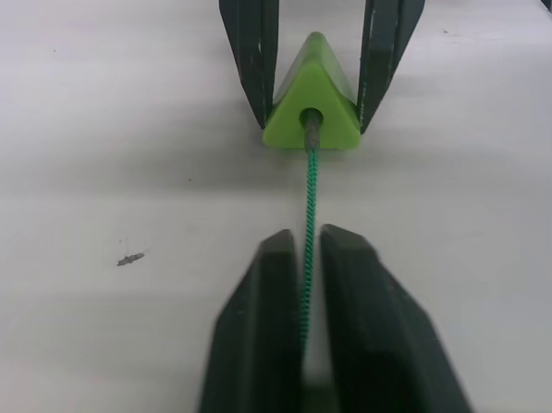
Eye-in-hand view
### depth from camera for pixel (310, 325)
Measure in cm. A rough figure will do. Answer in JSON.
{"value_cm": 8}

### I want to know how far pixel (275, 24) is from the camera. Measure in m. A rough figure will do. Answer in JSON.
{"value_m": 0.11}

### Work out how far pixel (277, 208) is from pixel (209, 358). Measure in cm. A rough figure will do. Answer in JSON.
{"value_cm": 5}

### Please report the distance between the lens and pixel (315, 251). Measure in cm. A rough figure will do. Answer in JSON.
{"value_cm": 9}

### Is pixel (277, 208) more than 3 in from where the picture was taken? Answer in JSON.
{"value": true}

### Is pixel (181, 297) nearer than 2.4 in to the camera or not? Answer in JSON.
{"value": false}

